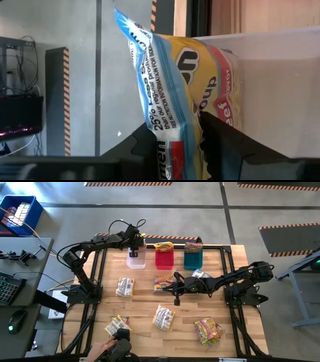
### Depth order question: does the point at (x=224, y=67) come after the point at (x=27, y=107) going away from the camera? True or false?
False.

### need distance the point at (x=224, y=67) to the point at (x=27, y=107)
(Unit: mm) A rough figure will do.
2603 millimetres.

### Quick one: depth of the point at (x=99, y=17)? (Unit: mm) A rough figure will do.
1602 millimetres.

